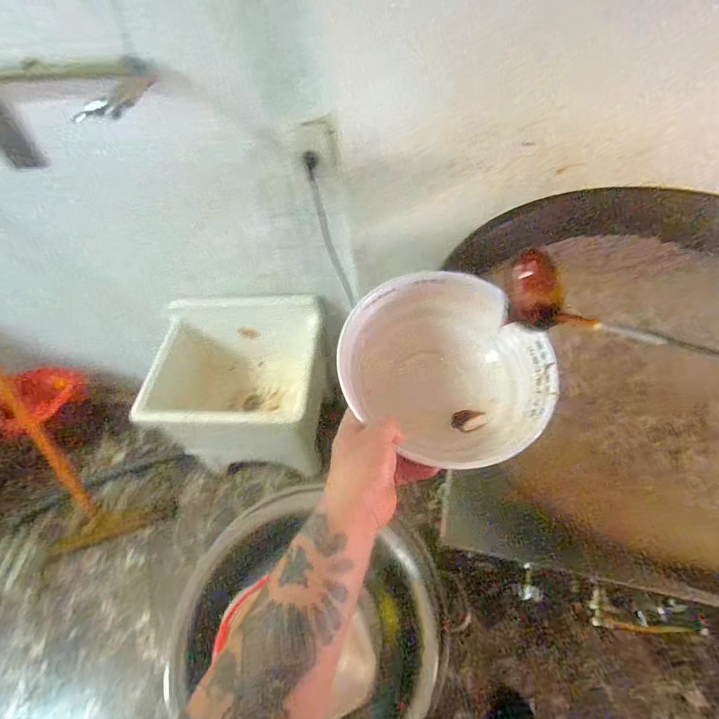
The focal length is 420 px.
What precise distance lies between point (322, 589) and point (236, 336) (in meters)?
1.28

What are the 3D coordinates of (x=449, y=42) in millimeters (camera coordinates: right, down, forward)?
(168, -591, 792)

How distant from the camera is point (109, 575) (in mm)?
1455

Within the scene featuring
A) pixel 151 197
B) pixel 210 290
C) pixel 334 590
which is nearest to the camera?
pixel 334 590

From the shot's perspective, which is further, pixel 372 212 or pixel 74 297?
pixel 74 297

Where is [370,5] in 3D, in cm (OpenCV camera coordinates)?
(2.1, -63.4, 76.0)

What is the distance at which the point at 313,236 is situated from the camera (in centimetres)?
112.9

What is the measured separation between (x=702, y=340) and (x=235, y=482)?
1.43 m

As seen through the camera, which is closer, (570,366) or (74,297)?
(570,366)

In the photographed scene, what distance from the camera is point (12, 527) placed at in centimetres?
164.4

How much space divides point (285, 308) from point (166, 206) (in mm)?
459

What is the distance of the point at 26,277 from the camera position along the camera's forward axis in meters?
1.41

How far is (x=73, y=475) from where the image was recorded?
1612 mm

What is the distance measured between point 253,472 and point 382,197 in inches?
43.16

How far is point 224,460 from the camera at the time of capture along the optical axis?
5.336 feet

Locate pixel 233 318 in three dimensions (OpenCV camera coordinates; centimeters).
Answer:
(-43.1, -14.2, 145.3)

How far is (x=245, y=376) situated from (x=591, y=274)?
1146 mm

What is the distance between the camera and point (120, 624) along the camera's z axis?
53.01 inches

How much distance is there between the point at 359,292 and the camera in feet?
3.77

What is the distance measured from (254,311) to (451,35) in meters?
0.95

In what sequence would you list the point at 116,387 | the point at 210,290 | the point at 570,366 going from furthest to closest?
the point at 116,387 → the point at 210,290 → the point at 570,366

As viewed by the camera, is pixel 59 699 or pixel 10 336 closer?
pixel 59 699

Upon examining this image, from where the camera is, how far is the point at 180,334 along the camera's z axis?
4.669 ft
